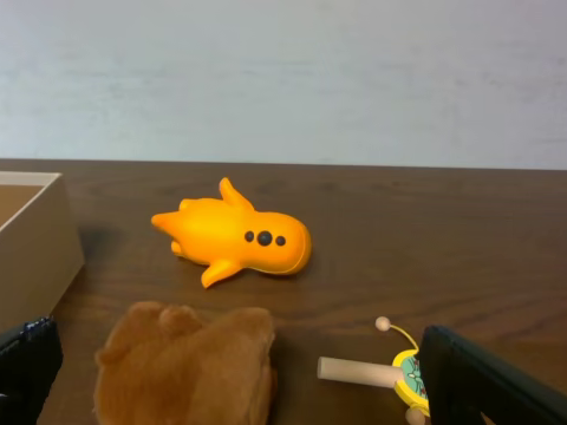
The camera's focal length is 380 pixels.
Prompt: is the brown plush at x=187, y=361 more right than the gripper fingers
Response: no

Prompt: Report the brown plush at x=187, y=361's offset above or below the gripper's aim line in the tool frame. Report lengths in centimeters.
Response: It's 9.0 cm down in the gripper's frame.

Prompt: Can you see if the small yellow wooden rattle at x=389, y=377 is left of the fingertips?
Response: no

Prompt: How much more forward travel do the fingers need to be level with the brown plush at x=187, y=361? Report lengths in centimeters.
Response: Looks like 8.3 cm.

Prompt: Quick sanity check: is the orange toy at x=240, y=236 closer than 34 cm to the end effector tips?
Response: yes

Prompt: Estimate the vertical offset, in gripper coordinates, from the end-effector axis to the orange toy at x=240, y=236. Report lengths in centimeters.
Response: Shift 9.2 cm down.

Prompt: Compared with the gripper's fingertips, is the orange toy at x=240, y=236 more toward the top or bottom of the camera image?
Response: The orange toy at x=240, y=236 is nearer the top of the camera image than the gripper's fingertips.

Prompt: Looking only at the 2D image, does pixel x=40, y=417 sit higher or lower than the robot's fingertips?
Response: Pixel x=40, y=417 is lower in the 2D image.

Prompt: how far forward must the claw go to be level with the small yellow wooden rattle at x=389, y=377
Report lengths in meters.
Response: 0.123 m forward.

